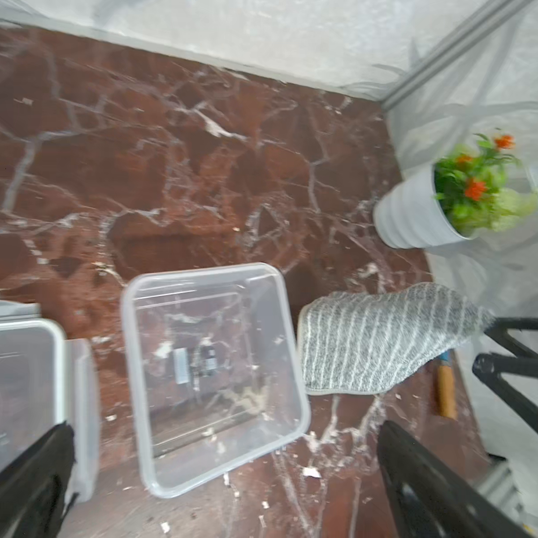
The approach depth from the fingertips to the grey striped cloth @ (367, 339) is about 22.3 centimeters.
The barcode sticker @ (182, 365) sits 25.6 centimeters from the gripper's fingertips.
Aligning the TCP with the grey striped cloth requires a shift to the right.
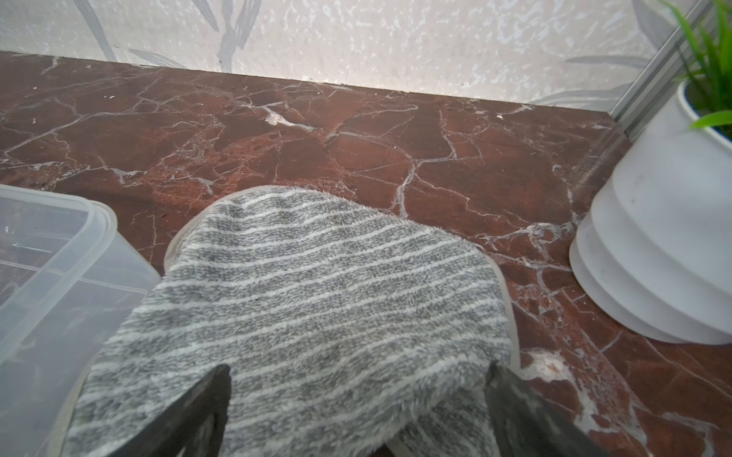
The approach depth from the fingertips to the grey striped cloth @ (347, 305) is about 6.9 centimeters.
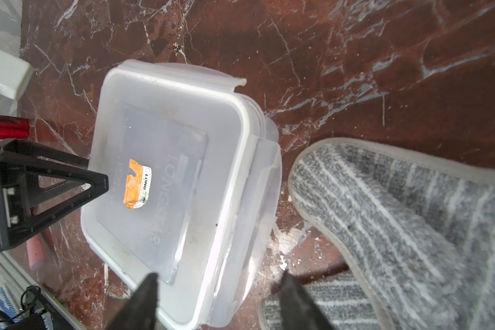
The approach depth from the fingertips to the grey cloth @ (432, 225) is about 5.1 centimeters.
